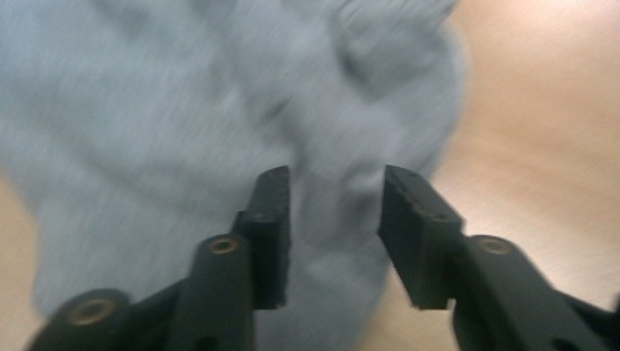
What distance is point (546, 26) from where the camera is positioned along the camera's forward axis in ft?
0.543

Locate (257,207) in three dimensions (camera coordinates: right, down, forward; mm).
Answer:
(-13, 8, 82)

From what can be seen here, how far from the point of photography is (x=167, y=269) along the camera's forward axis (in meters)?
0.130

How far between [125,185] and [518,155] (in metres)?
0.178

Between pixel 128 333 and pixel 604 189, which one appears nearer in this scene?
pixel 128 333

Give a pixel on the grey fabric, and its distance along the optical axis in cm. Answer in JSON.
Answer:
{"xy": [180, 107], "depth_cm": 15.5}

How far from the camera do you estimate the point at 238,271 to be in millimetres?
64

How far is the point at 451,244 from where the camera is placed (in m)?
0.073

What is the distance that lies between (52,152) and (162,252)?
0.258 ft

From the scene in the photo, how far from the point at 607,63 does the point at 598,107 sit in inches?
1.03

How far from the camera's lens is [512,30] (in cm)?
16.6

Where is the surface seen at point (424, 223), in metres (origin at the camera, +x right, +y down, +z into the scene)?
(0.026, 0.011, 0.073)

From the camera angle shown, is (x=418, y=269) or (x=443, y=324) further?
(x=443, y=324)

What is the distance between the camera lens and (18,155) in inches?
6.08

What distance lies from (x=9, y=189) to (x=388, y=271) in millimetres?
182

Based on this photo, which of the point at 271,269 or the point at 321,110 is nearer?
the point at 271,269

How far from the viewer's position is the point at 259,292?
0.257 ft

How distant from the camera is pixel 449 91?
0.463 feet
